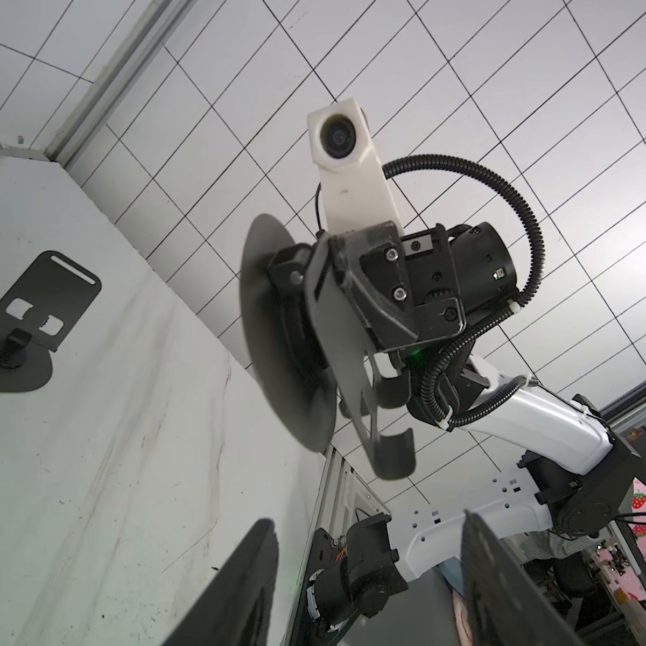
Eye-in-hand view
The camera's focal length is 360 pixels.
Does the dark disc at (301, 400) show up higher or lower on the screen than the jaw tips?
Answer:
higher
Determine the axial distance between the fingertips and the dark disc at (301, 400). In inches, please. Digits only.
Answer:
1.6
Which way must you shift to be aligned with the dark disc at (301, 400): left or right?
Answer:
left
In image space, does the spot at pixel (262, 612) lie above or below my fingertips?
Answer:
below
